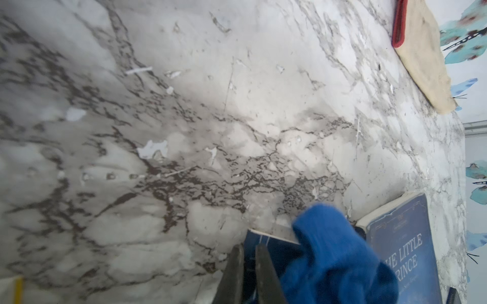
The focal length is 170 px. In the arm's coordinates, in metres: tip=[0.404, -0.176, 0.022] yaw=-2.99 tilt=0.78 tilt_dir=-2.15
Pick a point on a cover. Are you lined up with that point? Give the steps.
Cover: pixel (274, 244)
Going straight down, the gripper lands at: (245, 251)
Error right in the picture ≈ 0.014 m
Error up in the picture ≈ 0.003 m
Picture right, in the arm's axes = (cos(yaw), sin(yaw)) = (cos(-2.99), sin(-2.99)) = (-0.989, -0.151)
Picture up, in the arm's axes = (-sin(yaw), cos(yaw)) = (0.151, -0.989)
Move = error right × picture right + error up × picture up = 0.014 × (-0.989, -0.151) + 0.003 × (0.151, -0.989) = (-0.013, -0.005) m
Target = tip + move = (0.404, -0.176) + (-0.013, -0.005) = (0.391, -0.181) m
Length of the move = √((-0.013)² + (-0.005)²) = 0.014 m
Lined up (within 0.02 m)? 0.014 < 0.02, so yes
